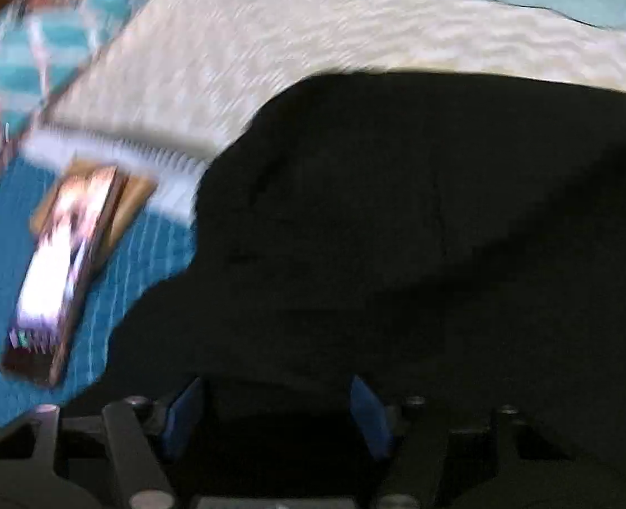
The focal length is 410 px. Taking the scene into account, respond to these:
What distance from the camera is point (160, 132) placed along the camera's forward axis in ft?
1.07

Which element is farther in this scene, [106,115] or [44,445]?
[106,115]

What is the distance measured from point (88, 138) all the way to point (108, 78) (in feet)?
0.41

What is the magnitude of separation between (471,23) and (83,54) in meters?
0.51

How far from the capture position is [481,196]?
16.6 cm

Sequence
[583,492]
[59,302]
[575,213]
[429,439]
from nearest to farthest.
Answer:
[583,492]
[429,439]
[575,213]
[59,302]

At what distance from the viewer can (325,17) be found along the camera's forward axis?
1.183 ft

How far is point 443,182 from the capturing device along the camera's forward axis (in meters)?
0.17

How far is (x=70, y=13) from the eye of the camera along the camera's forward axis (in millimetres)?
477

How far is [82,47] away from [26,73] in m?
0.09

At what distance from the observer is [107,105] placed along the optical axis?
0.41 m

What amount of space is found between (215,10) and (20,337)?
43.4 centimetres

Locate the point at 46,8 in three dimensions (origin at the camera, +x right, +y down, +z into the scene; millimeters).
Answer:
(-408, -402, 476)

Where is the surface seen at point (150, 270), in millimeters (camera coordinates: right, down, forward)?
(-100, 9, 244)

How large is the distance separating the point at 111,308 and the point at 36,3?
2.070ft

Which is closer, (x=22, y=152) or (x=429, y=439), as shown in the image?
(x=429, y=439)

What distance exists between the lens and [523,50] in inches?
10.18

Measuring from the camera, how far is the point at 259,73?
33.0 cm

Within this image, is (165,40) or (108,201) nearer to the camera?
(108,201)

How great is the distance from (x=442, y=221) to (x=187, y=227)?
6.17 inches

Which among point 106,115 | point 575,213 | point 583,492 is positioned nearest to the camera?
point 583,492

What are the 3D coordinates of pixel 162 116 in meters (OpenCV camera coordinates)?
(-0.131, -0.125, 0.341)

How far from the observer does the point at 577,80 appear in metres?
0.23
